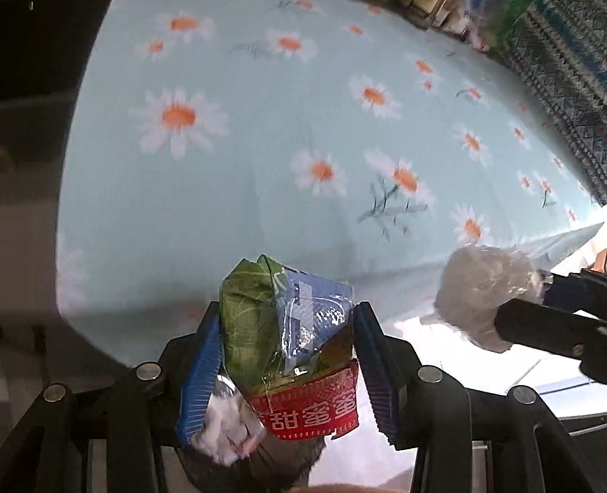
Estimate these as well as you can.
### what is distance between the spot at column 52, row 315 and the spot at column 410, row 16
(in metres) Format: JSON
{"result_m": 0.625}

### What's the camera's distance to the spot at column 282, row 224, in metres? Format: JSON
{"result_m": 0.192}

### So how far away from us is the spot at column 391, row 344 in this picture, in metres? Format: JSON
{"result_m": 0.092}

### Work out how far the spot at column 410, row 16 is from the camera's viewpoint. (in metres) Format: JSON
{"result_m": 0.451}

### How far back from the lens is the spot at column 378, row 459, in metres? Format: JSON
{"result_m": 0.986}

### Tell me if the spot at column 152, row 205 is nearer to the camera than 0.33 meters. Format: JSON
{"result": true}

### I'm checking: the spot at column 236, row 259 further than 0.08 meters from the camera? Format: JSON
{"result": true}

